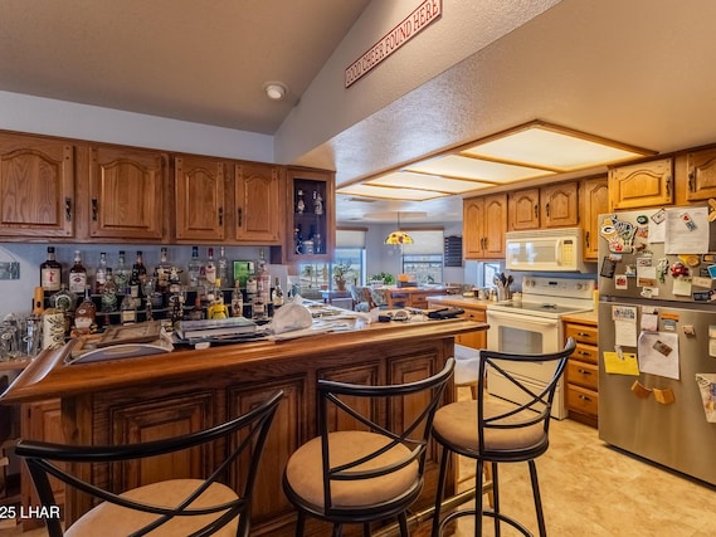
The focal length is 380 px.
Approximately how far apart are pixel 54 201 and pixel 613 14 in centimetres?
282

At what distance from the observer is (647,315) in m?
2.47

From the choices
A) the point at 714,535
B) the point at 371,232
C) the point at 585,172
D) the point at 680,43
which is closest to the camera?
the point at 680,43

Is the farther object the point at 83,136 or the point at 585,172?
the point at 585,172

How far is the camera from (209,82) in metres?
2.38

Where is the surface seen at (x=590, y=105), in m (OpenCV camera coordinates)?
(1.11, -0.78, 1.74)

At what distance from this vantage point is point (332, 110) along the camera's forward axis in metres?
2.22

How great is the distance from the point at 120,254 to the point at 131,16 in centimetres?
146

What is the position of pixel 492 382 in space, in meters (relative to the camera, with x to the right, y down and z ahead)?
(1.39, 1.18, 3.83)

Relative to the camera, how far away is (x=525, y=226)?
12.8 feet

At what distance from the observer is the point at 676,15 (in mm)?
1100

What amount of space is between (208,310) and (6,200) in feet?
4.13

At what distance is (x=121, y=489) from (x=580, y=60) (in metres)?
2.21

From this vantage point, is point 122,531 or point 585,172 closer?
point 122,531

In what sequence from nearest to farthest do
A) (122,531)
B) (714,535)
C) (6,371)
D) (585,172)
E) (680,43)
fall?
(122,531) → (680,43) → (714,535) → (6,371) → (585,172)

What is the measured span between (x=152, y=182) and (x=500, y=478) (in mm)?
2997

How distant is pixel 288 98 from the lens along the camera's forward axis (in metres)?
2.59

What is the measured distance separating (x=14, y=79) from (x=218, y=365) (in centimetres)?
230

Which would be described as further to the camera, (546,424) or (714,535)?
(714,535)

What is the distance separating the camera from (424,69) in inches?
59.3

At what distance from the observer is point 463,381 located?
2.13m

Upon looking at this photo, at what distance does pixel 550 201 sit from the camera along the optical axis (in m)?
3.67

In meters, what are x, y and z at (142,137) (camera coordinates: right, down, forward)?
(-1.53, -0.93, 2.75)
